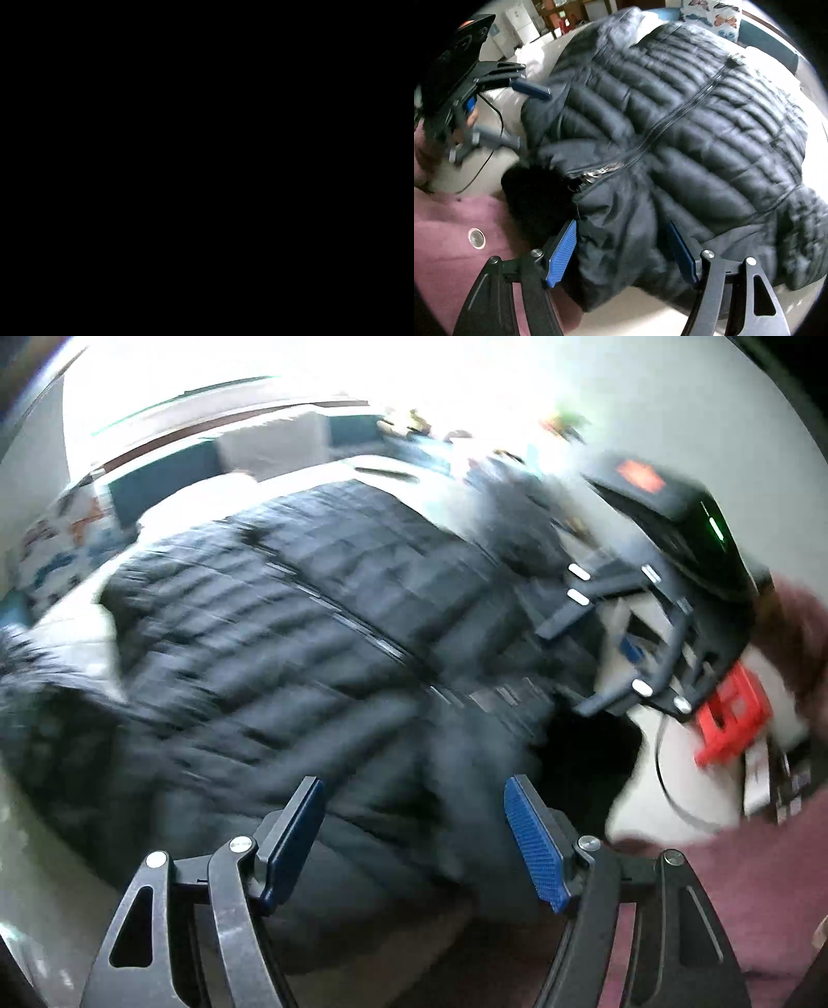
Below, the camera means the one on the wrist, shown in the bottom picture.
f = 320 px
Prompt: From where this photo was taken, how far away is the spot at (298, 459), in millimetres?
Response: Its depth is about 1283 mm.

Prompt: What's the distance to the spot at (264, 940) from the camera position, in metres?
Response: The spot at (264, 940) sits about 0.042 m away.

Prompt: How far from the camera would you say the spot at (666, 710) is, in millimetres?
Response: Looks like 159 mm.

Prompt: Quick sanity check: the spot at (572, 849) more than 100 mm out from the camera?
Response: no

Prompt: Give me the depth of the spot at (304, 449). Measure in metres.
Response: Somewhere near 1.266 m.

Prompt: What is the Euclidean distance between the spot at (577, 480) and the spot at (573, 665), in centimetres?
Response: Looks like 153.6 cm.

